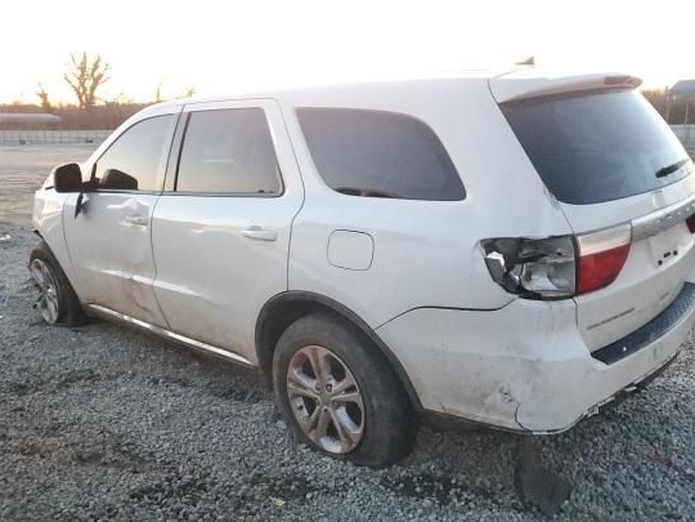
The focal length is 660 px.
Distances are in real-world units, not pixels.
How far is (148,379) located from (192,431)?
2.78 ft

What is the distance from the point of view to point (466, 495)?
114 inches

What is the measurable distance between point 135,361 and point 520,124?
3.17 meters

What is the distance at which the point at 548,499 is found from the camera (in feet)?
9.31

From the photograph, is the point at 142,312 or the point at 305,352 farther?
the point at 142,312

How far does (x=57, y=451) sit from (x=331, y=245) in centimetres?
181

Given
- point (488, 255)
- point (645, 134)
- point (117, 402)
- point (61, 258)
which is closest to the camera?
point (488, 255)

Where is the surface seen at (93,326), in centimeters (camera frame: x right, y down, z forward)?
(-203, 53, 531)

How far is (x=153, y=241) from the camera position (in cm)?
389

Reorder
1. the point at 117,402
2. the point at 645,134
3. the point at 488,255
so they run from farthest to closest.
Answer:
the point at 117,402
the point at 645,134
the point at 488,255

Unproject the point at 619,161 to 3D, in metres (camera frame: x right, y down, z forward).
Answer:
(1.13, -0.41, 2.74)

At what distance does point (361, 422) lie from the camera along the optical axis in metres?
3.03

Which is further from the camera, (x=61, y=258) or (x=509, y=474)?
(x=61, y=258)

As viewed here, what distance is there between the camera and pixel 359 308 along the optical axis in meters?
2.78

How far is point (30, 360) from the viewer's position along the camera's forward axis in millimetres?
4631

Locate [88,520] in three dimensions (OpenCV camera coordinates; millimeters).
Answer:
(-1092, 1089, 2773)

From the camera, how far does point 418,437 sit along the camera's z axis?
3.39 m

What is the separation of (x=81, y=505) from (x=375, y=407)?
1347 millimetres

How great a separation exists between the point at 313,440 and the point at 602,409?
137 cm

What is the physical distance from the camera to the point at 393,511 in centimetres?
279

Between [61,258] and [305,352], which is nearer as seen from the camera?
[305,352]

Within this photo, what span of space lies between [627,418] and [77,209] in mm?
3700

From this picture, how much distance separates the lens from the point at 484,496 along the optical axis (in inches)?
114
